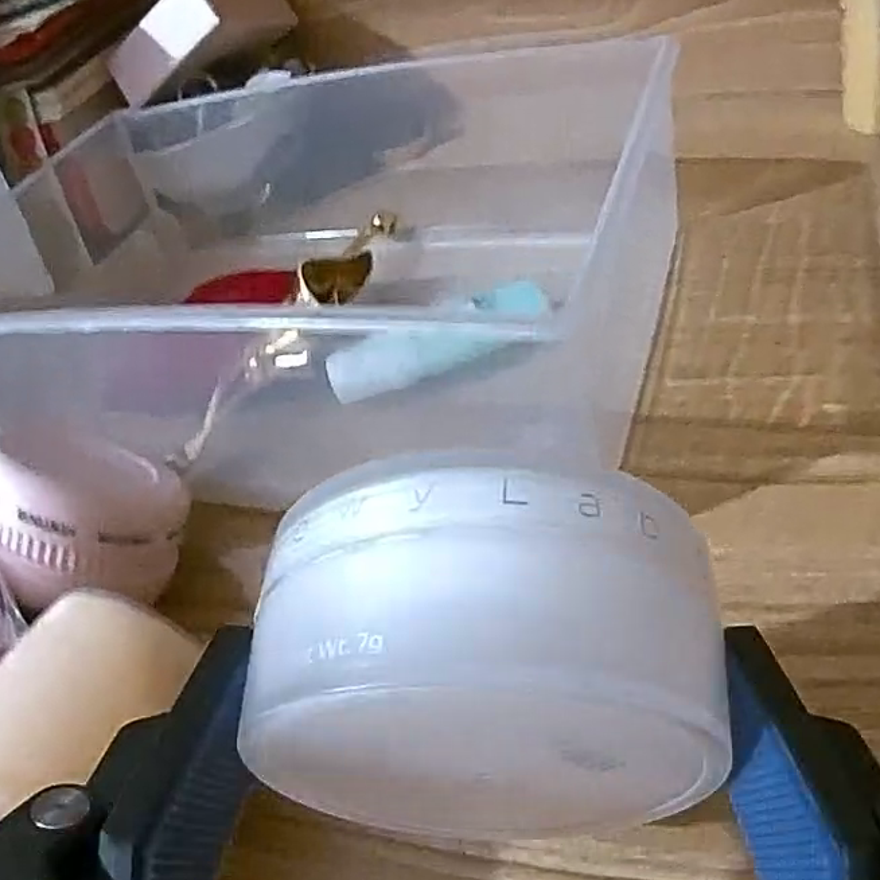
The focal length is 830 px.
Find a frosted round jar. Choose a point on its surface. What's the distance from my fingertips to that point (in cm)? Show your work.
Where the fingertips would meet: at (490, 662), depth ≈ 12.9 cm
Frosted round jar: at (483, 650), depth ≈ 8.7 cm
Ahead = object depth − fingertip depth = 8.7 − 12.9 = -4.2 cm
Right of the fingertips ≈ -0.1 cm
Down from the fingertips ≈ -1.3 cm
Total distance = √(ahead² + right² + down²) = √((-4.2)² + (-0.1)² + (-1.3)²) = 4.4 cm
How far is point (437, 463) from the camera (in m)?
0.10
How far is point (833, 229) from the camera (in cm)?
27.8
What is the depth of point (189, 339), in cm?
18.2
